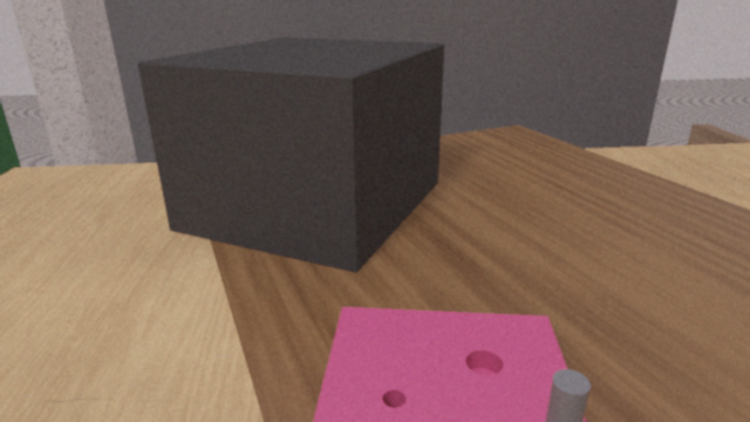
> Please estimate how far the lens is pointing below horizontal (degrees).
24°
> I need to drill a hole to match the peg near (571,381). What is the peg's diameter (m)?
0.005 meters
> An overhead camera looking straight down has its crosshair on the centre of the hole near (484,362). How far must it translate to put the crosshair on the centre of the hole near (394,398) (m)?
0.026 meters
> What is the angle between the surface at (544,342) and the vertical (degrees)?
90°
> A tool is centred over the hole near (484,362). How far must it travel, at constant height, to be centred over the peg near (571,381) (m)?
0.044 meters
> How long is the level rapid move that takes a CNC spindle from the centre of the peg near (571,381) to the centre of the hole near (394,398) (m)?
0.041 meters
